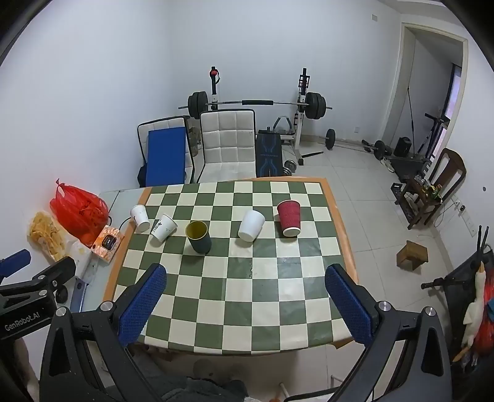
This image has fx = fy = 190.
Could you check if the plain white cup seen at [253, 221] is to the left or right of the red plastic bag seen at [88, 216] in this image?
Right.
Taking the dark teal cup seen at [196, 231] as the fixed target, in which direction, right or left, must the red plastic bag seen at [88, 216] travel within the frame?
Right.
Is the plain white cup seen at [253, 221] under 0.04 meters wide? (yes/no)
No.
